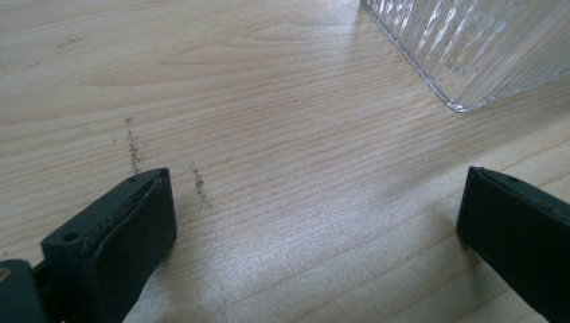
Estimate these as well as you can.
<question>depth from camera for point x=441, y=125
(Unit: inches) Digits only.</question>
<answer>5</answer>
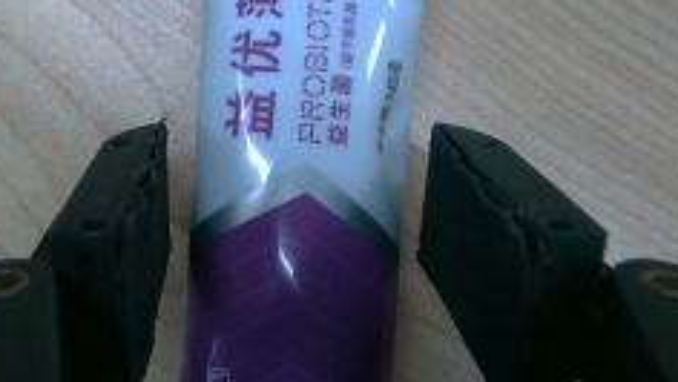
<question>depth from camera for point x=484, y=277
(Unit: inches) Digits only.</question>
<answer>3</answer>
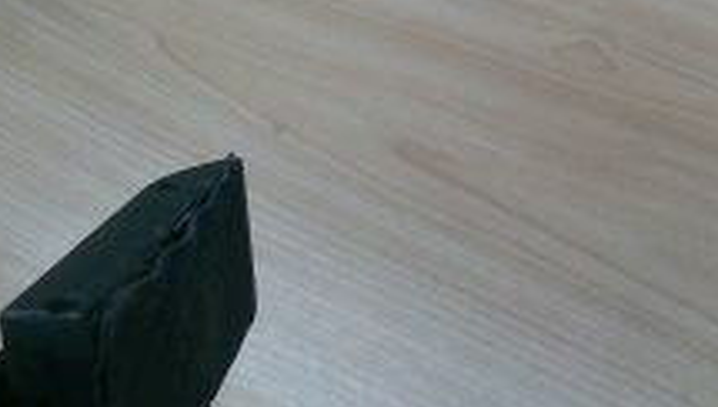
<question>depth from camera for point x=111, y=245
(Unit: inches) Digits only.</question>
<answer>3</answer>
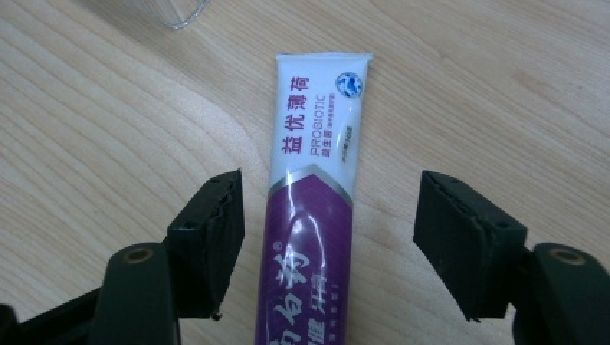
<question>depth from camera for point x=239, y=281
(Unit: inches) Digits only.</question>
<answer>5</answer>
